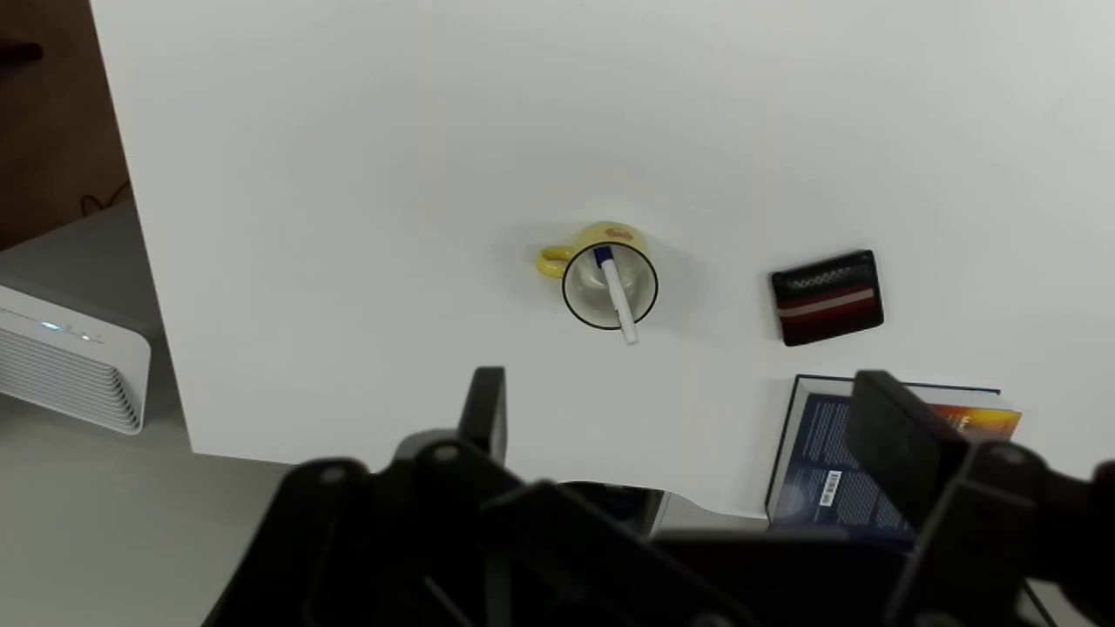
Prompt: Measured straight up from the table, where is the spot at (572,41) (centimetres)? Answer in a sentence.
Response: It's 0.0 cm up.

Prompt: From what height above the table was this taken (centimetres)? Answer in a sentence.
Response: The camera is at 66.7 cm.

